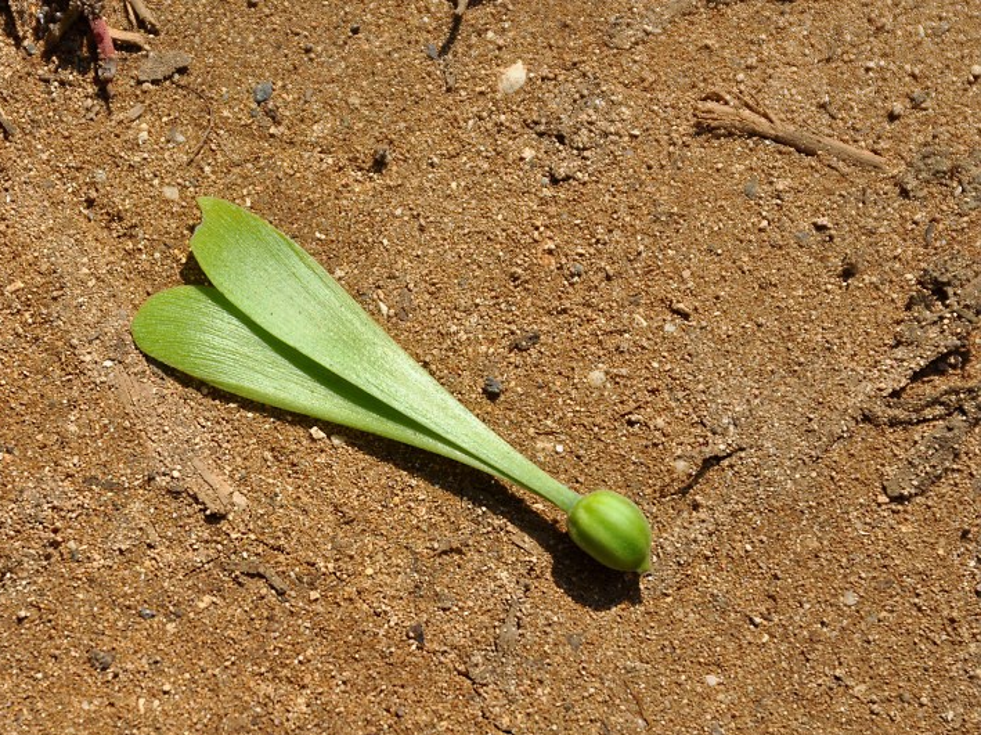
How far into the scene is the green sprout at <339, 368>, counting from the camera? -> 17.6 cm
Estimate the camera's range to the round green seed pod at <612, 532>. -> 16.9 cm
depth of the thin brown stick at <779, 133> -> 18.3 cm
For this image, determine the depth of the spot at pixel <475, 595>. -> 17.6 cm
